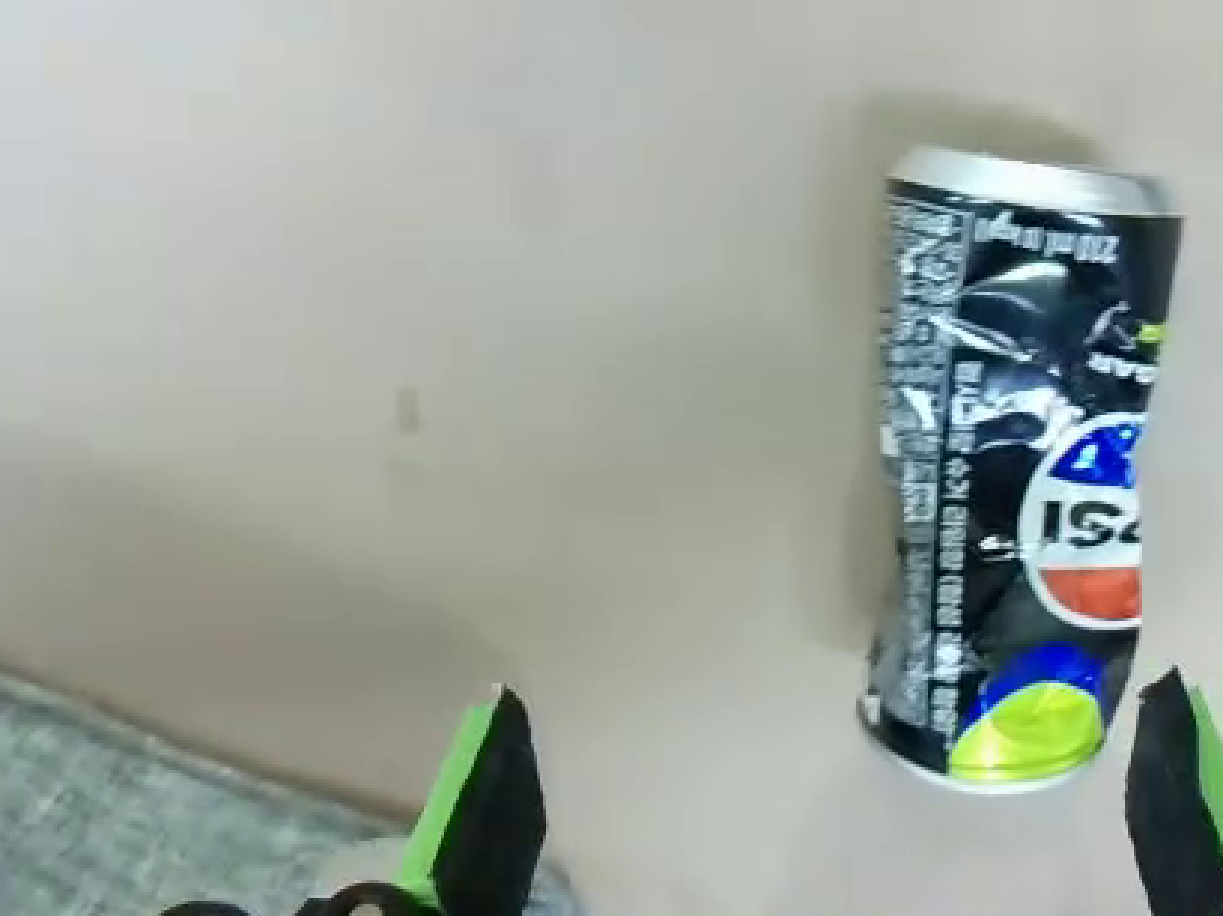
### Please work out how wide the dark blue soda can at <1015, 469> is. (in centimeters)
4.4 centimeters.

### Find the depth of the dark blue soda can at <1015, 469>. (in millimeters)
171 millimeters.

